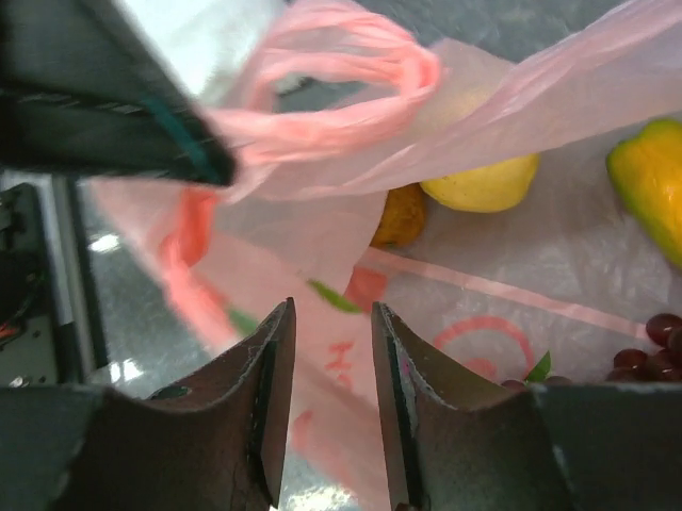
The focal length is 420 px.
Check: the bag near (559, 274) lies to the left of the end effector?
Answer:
no
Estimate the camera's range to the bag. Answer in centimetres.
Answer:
27.6 cm
